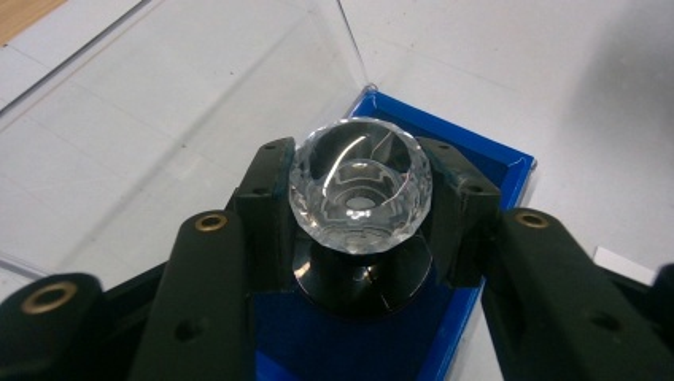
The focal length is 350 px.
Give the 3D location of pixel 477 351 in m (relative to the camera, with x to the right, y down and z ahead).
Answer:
(0.054, 0.062, 0.131)

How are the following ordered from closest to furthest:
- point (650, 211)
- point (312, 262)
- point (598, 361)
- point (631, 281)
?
1. point (598, 361)
2. point (631, 281)
3. point (312, 262)
4. point (650, 211)

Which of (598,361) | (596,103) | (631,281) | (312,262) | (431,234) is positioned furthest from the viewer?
(596,103)

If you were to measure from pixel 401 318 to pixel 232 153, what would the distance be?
0.369ft

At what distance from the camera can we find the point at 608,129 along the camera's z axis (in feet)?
0.57

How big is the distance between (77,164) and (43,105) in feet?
0.17

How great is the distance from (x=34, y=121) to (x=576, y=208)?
0.927ft

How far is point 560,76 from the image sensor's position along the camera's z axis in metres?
0.19

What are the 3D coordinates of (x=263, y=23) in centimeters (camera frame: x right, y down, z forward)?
(-4.6, -10.7, 21.9)

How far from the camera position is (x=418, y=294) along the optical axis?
4.98 inches

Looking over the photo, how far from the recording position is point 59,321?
0.05 m

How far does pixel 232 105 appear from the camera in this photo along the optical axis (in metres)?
0.19

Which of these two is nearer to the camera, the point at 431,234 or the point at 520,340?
the point at 520,340

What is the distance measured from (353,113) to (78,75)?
17.0cm

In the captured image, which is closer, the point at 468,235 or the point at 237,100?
the point at 468,235

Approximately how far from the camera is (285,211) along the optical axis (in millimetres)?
88

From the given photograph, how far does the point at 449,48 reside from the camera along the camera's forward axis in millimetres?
204

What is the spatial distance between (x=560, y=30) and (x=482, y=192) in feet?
0.63

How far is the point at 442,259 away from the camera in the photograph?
92 mm

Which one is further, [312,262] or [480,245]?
[312,262]

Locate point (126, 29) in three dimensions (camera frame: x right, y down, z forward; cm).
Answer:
(-13.5, -10.4, 22.0)

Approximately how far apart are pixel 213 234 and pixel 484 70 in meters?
0.18

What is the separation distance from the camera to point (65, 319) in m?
0.05
